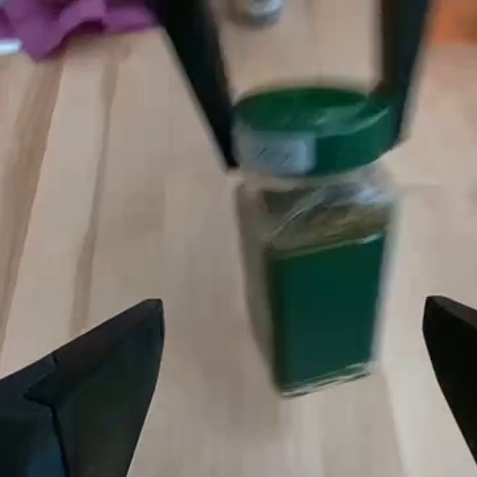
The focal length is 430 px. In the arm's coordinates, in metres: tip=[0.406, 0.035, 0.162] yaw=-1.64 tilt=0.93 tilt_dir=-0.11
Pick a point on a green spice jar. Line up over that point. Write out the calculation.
Green spice jar: at (316, 239)
Going straight down, the gripper lands at: (280, 354)
Error right in the image ≈ 0.007 m
Error up in the image ≈ 0.021 m
Image right, in the arm's axes = (cos(yaw), sin(yaw)) = (cos(-1.64), sin(-1.64)) = (-0.069, -0.998)
Image up, in the arm's axes = (-sin(yaw), cos(yaw)) = (0.998, -0.069)
Move = error right × image right + error up × image up = 0.007 × (-0.069, -0.998) + 0.021 × (0.998, -0.069) = (0.020, -0.008) m
Goal = tip + move = (0.406, 0.035) + (0.020, -0.008) = (0.426, 0.027) m
Distance to move = √(0.020² + (-0.008)²) = 0.022 m
Lined up already (within 0.02 m)? 0.022 ≥ 0.02, so no
